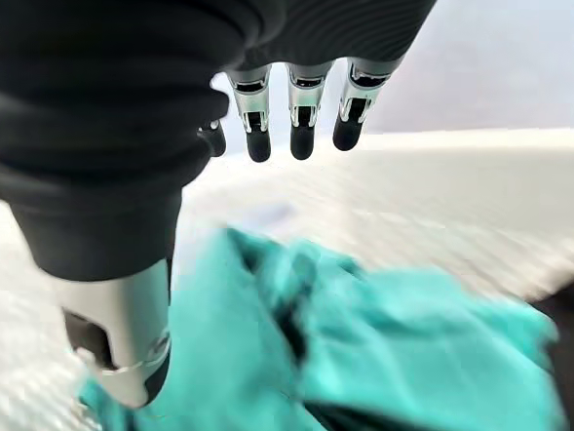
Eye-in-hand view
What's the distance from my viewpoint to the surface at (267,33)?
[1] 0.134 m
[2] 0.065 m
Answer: 2
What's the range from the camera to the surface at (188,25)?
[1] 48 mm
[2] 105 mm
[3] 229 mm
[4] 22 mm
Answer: 1
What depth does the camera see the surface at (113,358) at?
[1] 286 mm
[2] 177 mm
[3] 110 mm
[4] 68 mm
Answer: 4
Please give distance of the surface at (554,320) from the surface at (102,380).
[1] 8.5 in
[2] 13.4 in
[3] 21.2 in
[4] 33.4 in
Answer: 1
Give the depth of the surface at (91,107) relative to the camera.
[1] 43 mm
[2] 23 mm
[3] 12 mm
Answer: 1
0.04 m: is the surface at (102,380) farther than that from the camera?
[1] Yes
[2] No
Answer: 1
